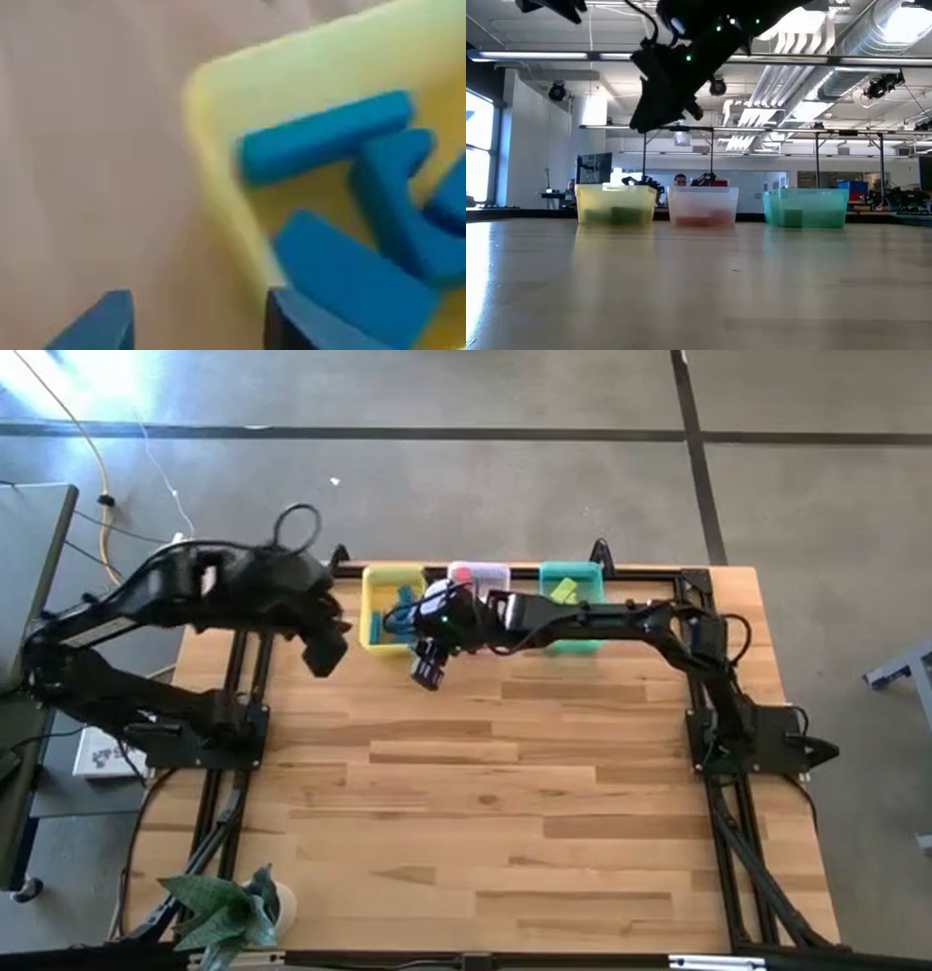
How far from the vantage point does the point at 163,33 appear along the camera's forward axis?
337mm

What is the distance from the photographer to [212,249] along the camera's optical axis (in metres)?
0.28

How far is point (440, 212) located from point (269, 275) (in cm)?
8.2

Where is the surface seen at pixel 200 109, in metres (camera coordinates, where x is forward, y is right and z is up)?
(0.246, -0.013, 0.024)

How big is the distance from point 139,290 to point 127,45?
0.13 meters

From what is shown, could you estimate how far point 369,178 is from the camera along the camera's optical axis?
10.99 inches

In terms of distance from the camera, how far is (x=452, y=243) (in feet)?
0.85

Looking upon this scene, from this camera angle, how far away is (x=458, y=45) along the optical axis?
310 mm

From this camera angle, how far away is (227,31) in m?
0.34

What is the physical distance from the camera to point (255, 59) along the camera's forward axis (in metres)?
0.25

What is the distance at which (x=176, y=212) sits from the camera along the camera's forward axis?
0.29 meters

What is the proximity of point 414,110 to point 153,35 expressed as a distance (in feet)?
0.43

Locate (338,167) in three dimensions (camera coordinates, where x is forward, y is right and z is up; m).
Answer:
(0.300, 0.045, 0.003)

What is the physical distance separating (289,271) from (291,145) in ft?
0.19

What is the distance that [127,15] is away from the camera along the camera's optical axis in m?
0.34

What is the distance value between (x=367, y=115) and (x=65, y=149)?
0.439ft

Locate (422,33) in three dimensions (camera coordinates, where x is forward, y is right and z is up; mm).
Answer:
(289, 77, 58)
